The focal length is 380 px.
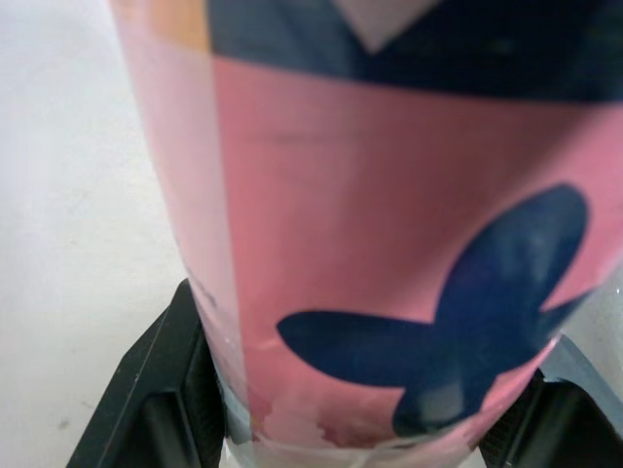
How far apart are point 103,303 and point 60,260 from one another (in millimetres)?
19

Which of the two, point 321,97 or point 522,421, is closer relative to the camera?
point 321,97

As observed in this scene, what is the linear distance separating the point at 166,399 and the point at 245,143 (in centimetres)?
4.0

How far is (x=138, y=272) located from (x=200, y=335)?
5.8 centimetres

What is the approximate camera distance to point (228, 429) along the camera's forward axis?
0.071 metres

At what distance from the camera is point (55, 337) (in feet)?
0.338

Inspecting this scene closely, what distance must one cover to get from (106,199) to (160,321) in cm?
6.8

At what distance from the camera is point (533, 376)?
0.201 ft

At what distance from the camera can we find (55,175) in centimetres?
11.9

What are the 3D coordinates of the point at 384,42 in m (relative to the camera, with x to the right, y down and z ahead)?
(0.007, -0.019, 0.038)

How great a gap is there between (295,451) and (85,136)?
0.386 ft

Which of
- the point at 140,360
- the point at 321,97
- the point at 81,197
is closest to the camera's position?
the point at 321,97

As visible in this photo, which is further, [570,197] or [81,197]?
[81,197]

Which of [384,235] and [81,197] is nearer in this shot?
[384,235]

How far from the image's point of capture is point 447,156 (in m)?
0.043

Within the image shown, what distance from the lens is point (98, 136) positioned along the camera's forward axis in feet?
0.414

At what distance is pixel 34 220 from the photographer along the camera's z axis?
114 mm

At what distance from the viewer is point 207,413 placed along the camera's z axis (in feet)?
0.215

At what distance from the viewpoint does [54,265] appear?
110 millimetres

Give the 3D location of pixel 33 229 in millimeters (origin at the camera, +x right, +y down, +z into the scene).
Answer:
(-83, -1, 113)

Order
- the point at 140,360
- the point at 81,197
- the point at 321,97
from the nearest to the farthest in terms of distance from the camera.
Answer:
the point at 321,97
the point at 140,360
the point at 81,197

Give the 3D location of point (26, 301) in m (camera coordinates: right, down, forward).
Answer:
(-0.079, 0.019, 0.105)

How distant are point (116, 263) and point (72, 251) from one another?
1.3 centimetres
